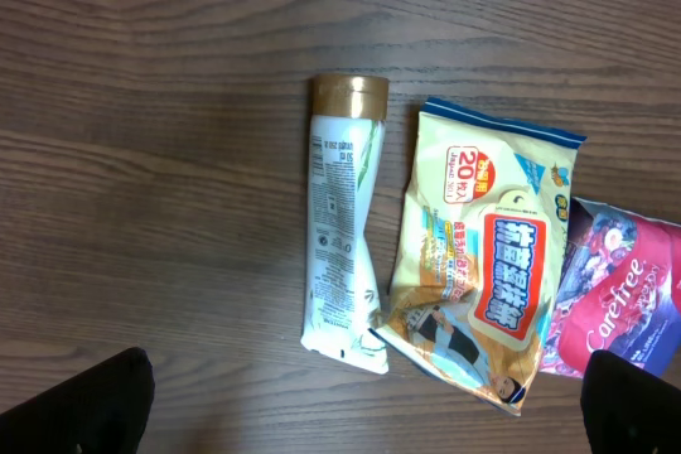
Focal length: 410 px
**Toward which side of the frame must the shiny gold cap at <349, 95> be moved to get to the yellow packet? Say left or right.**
right

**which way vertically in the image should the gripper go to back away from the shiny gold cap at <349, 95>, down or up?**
down

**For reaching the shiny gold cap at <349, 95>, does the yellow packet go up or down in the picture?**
up

